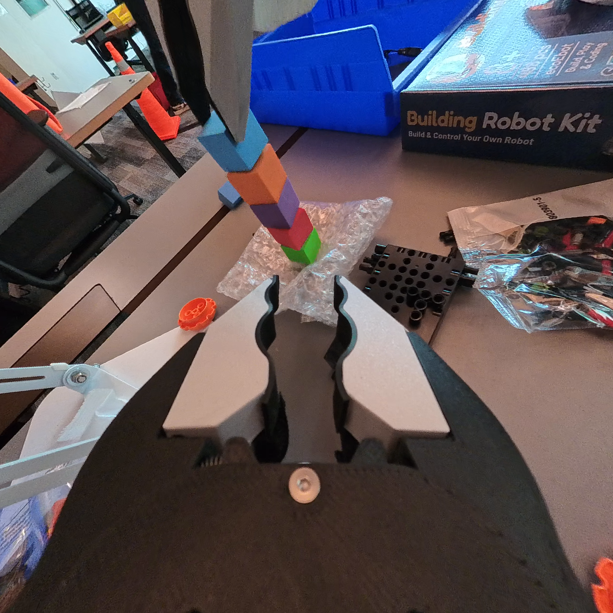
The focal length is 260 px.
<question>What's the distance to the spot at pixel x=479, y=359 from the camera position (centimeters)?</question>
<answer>roughly 16.6 cm</answer>
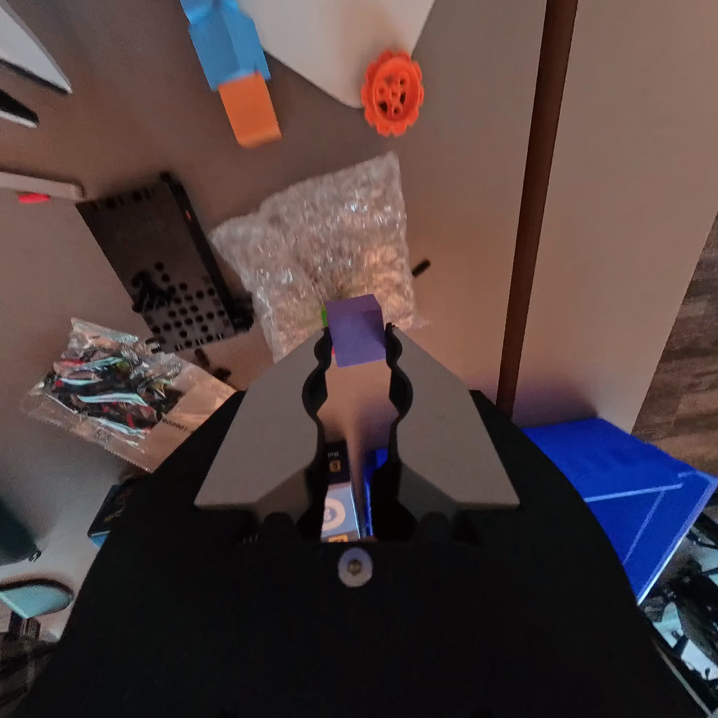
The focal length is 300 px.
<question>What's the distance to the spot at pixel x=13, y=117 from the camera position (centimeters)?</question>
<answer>roughly 14.7 cm</answer>
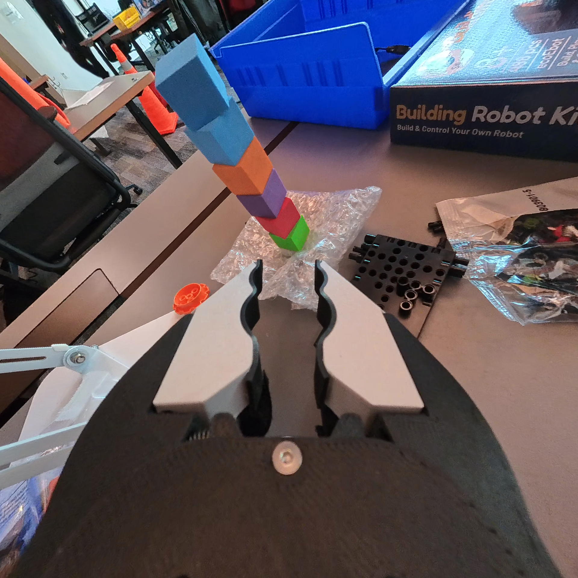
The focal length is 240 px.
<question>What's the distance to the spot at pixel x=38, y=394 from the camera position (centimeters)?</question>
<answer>roughly 26.7 cm</answer>
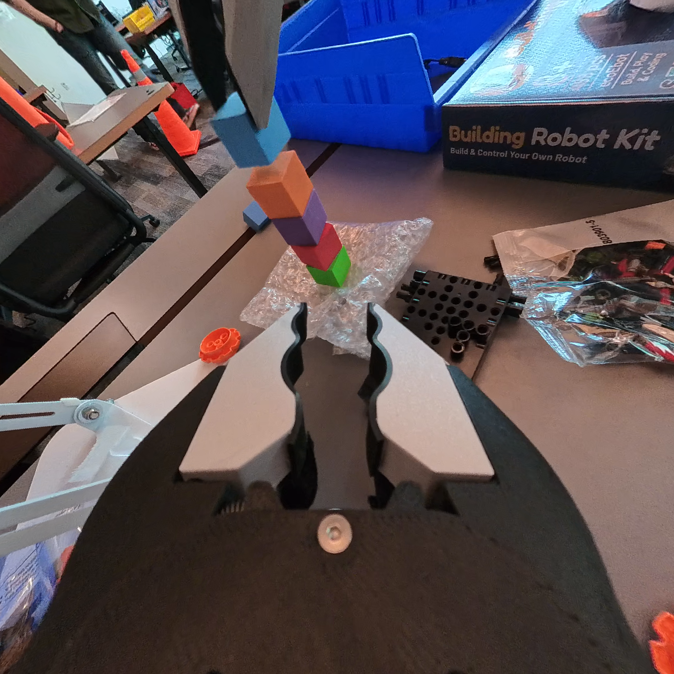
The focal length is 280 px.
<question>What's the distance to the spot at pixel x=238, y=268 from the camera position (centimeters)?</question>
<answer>roughly 32.4 cm</answer>
